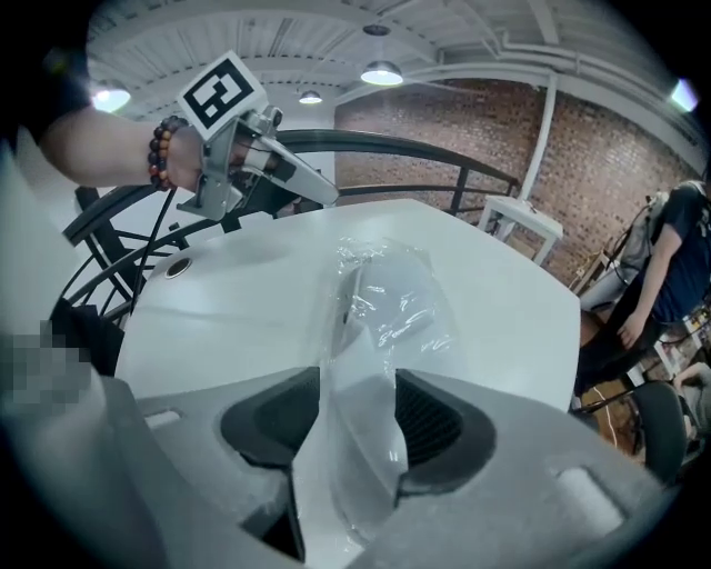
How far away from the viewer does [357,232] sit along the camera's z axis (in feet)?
1.112

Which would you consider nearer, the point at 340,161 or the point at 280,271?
the point at 280,271

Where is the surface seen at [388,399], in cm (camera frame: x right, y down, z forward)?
(2.6, 9.3, 12.1)

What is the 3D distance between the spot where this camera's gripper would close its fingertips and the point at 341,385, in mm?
38

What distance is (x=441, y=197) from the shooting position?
269.9cm

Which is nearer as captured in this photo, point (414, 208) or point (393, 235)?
point (393, 235)

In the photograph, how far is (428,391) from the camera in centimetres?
6.4

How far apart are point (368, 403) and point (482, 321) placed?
0.170 meters

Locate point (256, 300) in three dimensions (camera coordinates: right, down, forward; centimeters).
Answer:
(-12.9, 1.9, 19.7)

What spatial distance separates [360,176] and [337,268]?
16.011 feet

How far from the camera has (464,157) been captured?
0.841 meters

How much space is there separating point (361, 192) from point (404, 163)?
323.4 centimetres

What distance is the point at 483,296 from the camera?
215mm

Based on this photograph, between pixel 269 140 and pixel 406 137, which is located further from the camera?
pixel 406 137

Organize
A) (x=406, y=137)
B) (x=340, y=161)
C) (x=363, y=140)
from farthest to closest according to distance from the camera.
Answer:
(x=340, y=161)
(x=406, y=137)
(x=363, y=140)

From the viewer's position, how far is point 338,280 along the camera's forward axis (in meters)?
0.229

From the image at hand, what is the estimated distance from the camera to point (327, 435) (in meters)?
0.102

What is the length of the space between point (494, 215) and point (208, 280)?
167.3 centimetres

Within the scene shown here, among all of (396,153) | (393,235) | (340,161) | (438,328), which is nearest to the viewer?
(438,328)

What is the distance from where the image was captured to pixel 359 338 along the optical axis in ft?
0.529

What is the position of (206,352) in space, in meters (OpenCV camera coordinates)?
(-0.164, 0.073, 0.139)

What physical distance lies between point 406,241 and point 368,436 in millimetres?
309

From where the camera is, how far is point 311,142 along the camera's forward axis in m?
0.450

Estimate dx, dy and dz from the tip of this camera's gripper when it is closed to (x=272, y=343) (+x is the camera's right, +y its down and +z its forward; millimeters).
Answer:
(-79, 6, 49)

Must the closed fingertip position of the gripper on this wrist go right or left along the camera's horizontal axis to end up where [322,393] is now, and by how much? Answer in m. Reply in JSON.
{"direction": "left", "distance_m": 0.022}

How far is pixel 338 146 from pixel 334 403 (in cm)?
71.4

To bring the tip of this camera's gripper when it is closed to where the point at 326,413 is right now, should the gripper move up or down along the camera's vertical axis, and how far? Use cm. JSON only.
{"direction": "down", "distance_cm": 4.9}
